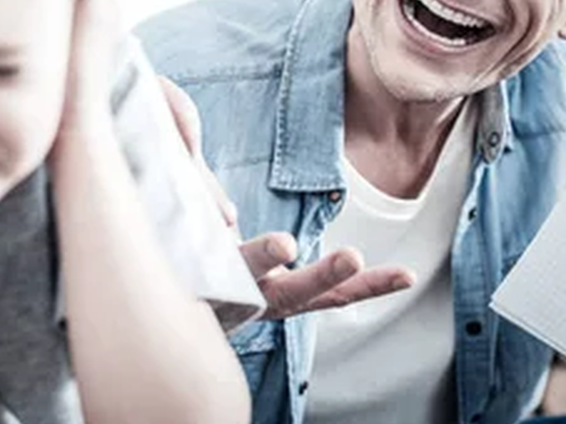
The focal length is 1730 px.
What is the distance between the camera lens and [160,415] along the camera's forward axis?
0.65m

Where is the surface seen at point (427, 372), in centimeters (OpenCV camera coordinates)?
(8, 9, 98)

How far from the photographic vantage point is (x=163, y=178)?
687 millimetres

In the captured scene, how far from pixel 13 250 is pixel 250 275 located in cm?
10

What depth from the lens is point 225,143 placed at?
3.02 feet

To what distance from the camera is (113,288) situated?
65 centimetres

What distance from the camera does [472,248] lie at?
0.97 metres

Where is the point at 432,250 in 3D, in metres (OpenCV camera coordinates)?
(0.08, 0.02, 0.98)

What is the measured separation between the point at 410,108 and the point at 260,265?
242mm

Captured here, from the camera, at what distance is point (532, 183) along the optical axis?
39.8 inches

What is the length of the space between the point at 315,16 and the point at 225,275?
34 centimetres

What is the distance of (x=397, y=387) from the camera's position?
3.21ft

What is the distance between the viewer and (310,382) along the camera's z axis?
975mm

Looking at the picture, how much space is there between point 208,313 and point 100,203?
65 millimetres

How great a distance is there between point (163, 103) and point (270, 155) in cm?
22

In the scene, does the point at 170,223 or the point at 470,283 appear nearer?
the point at 170,223

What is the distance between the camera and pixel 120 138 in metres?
0.68

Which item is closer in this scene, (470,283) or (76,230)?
(76,230)

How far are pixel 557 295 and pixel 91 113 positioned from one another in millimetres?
326

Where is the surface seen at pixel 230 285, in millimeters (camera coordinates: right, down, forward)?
(-21, 29, 685)

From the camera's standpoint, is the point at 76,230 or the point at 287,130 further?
the point at 287,130
